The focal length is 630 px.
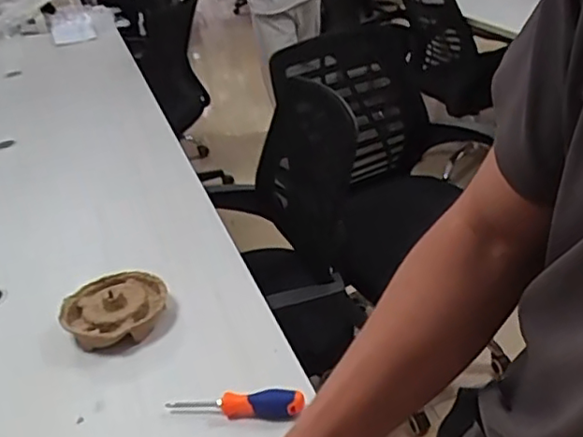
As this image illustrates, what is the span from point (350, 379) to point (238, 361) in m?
0.50

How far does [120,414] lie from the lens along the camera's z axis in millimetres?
852

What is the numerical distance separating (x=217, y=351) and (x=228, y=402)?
140 millimetres

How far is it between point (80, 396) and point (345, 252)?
0.95 metres

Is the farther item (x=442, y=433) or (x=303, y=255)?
(x=303, y=255)

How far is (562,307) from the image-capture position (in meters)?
0.35

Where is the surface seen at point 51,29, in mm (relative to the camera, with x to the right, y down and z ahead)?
(-946, -749, 2564)

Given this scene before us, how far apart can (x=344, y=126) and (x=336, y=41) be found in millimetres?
285

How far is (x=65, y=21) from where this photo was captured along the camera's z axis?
2634mm

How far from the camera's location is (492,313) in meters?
0.44

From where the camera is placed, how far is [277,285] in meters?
1.64

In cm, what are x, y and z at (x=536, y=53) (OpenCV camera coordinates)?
(14.6, -9.8, 36.4)

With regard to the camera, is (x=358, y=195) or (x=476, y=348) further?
(x=358, y=195)

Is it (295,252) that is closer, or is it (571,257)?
(571,257)

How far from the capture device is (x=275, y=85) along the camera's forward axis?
5.016ft

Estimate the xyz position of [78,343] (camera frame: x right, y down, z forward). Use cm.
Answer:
(-32.3, 19.1, 97.7)

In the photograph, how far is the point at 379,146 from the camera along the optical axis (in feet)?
5.47

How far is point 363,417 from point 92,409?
0.57 m

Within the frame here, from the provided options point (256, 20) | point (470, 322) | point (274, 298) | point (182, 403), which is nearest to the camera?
point (470, 322)

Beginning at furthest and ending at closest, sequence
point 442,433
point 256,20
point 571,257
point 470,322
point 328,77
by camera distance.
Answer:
point 256,20
point 328,77
point 442,433
point 470,322
point 571,257

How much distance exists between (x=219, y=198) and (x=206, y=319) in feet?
1.83

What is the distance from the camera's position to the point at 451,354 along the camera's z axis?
439 mm

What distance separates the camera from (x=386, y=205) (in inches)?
69.45
